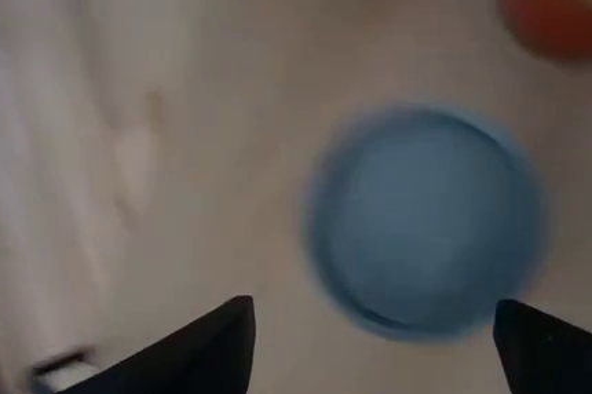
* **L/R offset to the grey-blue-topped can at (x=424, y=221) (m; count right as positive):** 0.02
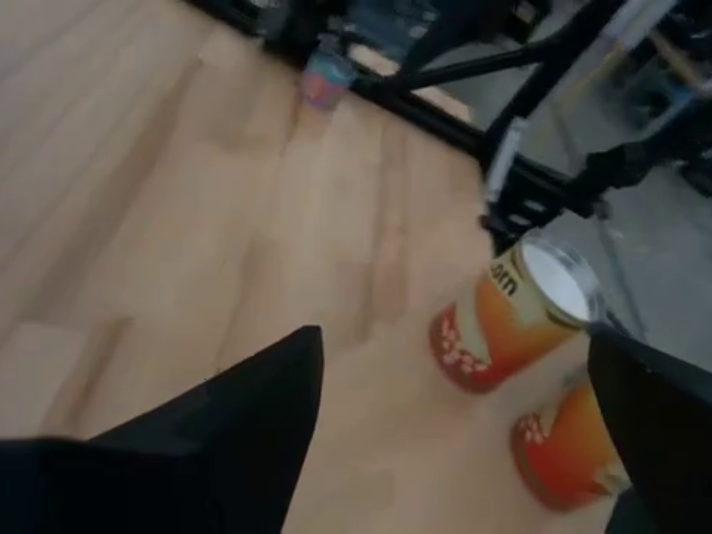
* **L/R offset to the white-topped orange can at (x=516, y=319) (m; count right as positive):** 0.05
